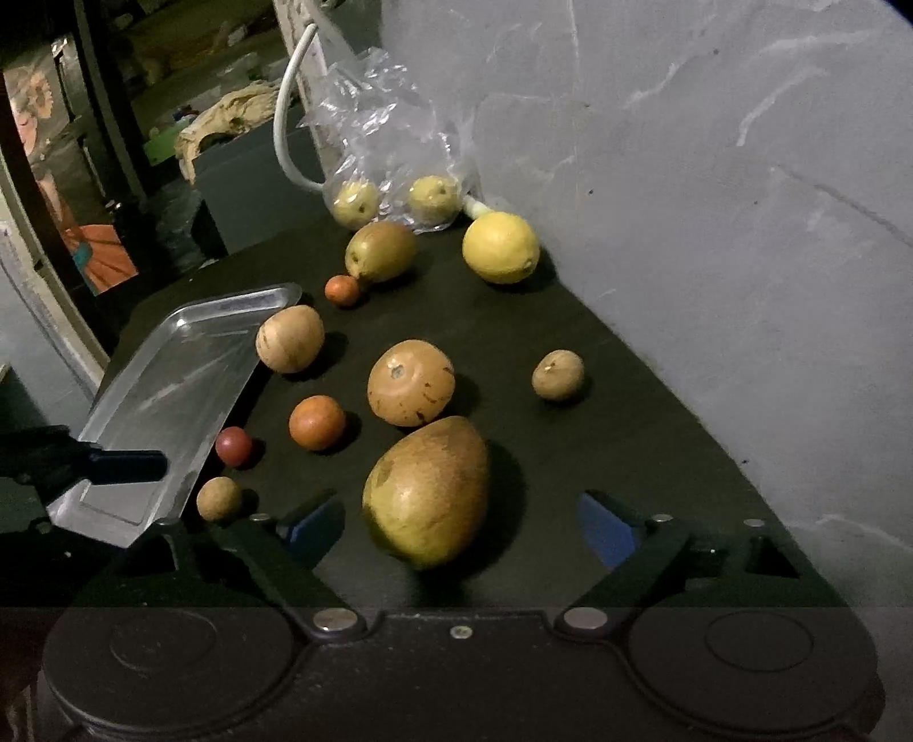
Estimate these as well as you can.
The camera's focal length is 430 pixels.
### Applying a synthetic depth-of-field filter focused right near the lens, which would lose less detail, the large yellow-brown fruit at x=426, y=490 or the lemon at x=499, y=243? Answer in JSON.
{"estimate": "the large yellow-brown fruit"}

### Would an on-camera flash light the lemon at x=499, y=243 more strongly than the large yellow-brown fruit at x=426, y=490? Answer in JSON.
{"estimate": "no"}

